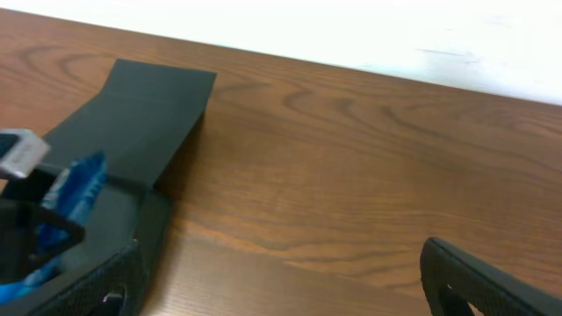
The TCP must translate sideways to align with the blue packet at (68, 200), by 8.9 in left.
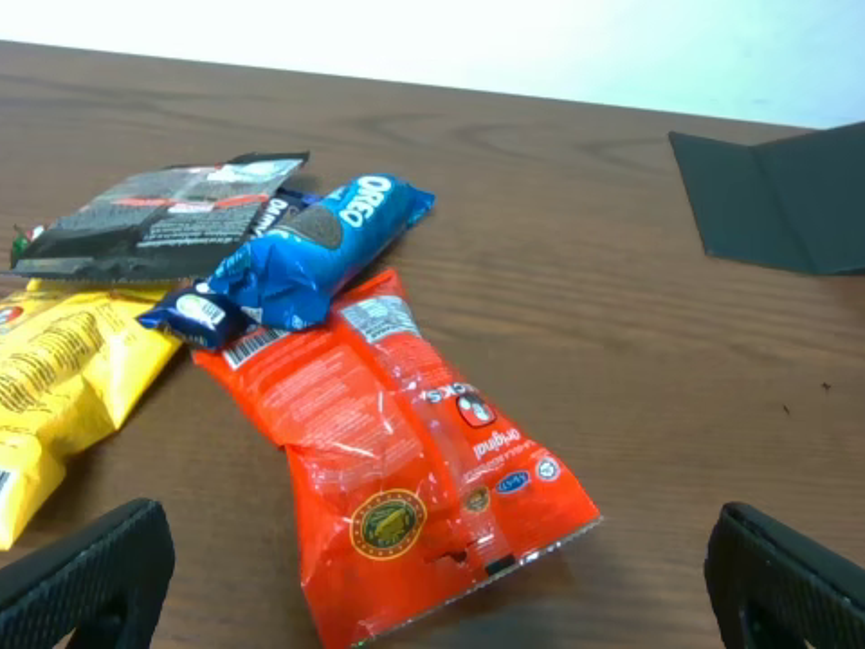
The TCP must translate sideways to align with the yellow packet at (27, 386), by 6.0 in left.
